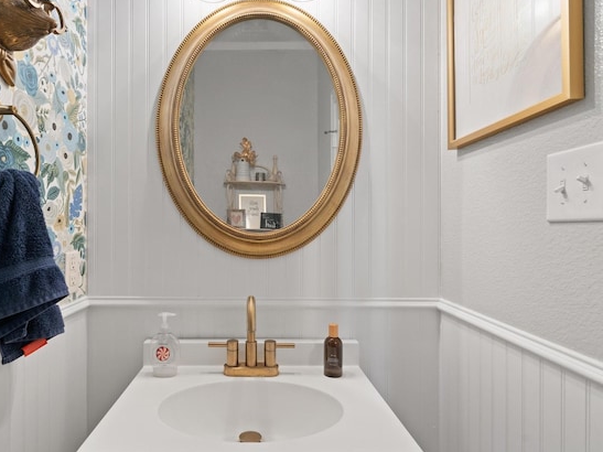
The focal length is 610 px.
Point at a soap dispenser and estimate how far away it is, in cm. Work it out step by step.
Location: (164, 350)
Endpoints: (163, 376), (165, 311)
Size in pixels = √((165 - 163)² + (376 - 311)²) = 65 px
Actual size ≈ 17.1 cm
Depth = focal length × actual size / size in pixels = 610 × 17.1 / 65 = 160.5 cm
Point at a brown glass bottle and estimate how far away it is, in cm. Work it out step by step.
Location: (333, 353)
Endpoints: (333, 324), (333, 376)
Size in pixels = 376 - 324 = 52 px
Actual size ≈ 13.6 cm
Depth = focal length × actual size / size in pixels = 610 × 13.6 / 52 = 159.5 cm
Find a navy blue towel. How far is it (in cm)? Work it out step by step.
Location: (10, 267)
Endpoints: (6, 170), (14, 357)
Size in pixels = √((14 - 6)² + (357 - 170)²) = 187 px
Actual size ≈ 34.5 cm
Depth = focal length × actual size / size in pixels = 610 × 34.5 / 187 = 112.5 cm
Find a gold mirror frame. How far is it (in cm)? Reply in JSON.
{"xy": [174, 147], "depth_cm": 170.2}
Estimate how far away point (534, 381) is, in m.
1.231
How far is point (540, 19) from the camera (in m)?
1.180
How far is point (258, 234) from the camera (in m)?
1.694
